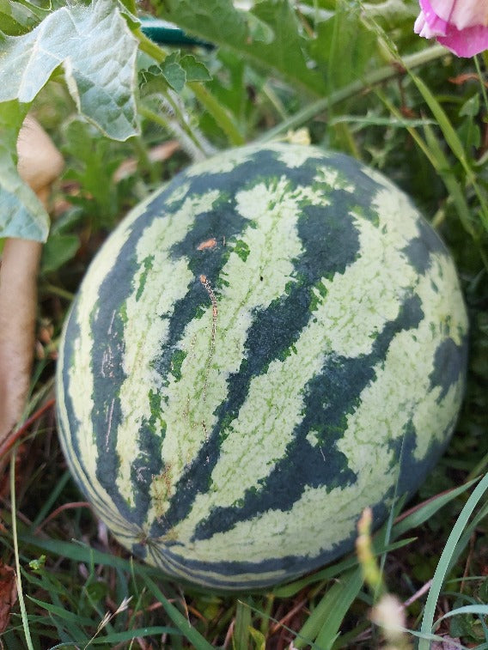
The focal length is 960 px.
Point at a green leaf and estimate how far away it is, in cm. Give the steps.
Location: (58, 251)
Opposite edges: (41, 271), (75, 234)
Span in pixels = sqrt((75 - 41)**2 + (271 - 234)**2) = 50 px
True span ~ 3.2 cm
Distance = focal length * true span / span in pixels = 960 * 3.2 / 50 = 61.4 cm
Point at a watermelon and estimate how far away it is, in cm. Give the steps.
Location: (259, 366)
Opposite edges: (149, 561), (369, 170)
Span in pixels = sqrt((369 - 149)**2 + (561 - 170)**2) = 449 px
True span ~ 20.9 cm
Distance = focal length * true span / span in pixels = 960 * 20.9 / 449 = 44.7 cm
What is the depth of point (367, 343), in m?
0.44
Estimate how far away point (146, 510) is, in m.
0.44
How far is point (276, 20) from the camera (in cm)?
54.1
